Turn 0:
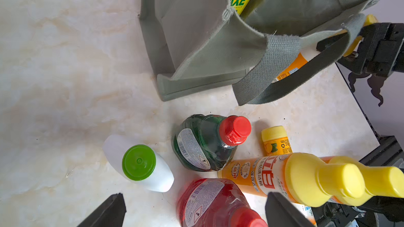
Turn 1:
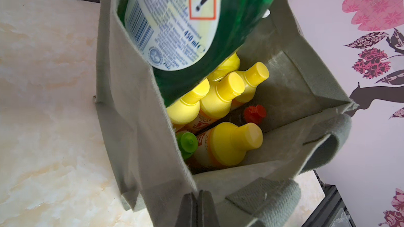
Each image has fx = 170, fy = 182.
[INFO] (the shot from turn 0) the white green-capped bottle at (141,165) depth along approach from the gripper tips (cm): 4.5
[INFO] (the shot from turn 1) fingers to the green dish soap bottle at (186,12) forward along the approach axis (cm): 5.4
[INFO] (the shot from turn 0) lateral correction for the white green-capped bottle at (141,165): left
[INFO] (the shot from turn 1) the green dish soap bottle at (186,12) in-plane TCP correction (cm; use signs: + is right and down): -0.5, -8.9
